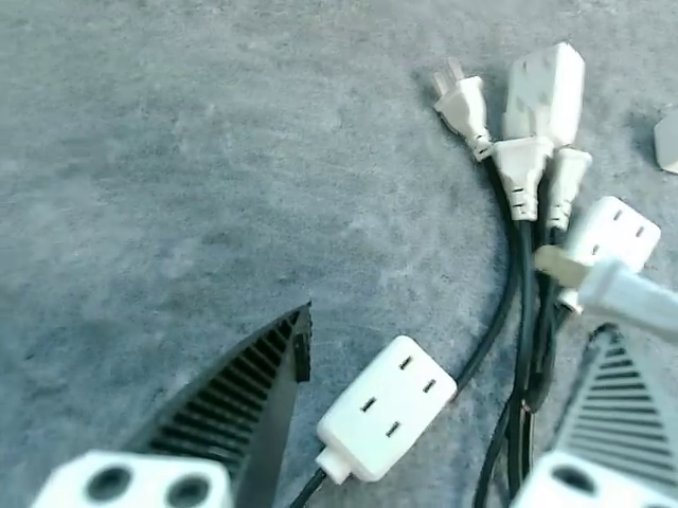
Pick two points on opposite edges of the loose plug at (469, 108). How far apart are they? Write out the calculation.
Real span ≈ 2.2 cm
Edges: (440, 113), (486, 106)
Span in the image = √((486 − 440)² + (113 − 106)²) = 47 px
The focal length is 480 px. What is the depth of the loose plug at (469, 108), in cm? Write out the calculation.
Distance from the camera = focal length × real span ÷ span in the image = 480 × 2.2 ÷ 47 = 22.5 cm
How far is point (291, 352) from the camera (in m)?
0.119
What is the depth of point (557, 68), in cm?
21.4
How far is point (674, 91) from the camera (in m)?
0.226
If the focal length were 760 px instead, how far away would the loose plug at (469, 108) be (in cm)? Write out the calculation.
Distance from the camera = focal length × real span ÷ span in the image = 760 × 2.2 ÷ 47 = 35.6 cm
